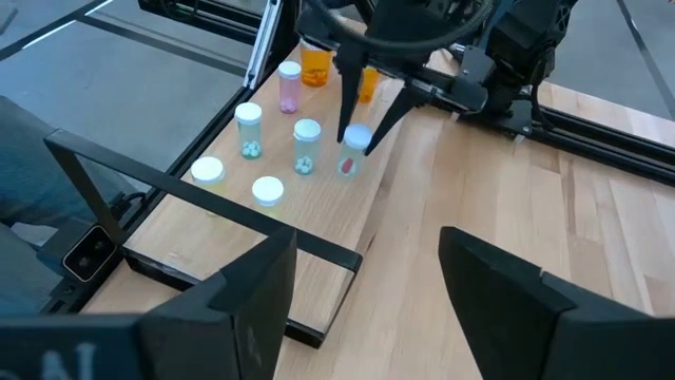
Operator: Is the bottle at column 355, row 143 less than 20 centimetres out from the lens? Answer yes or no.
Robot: no
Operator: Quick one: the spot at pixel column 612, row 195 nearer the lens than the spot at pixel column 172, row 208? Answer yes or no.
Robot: no
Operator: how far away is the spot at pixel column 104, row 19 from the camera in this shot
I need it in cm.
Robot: The depth is 194 centimetres.
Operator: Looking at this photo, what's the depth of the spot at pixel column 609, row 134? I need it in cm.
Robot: 56 centimetres, roughly.
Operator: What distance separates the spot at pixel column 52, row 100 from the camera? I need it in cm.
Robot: 151 centimetres, roughly.
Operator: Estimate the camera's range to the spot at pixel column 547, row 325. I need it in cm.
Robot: About 6 centimetres from the camera.
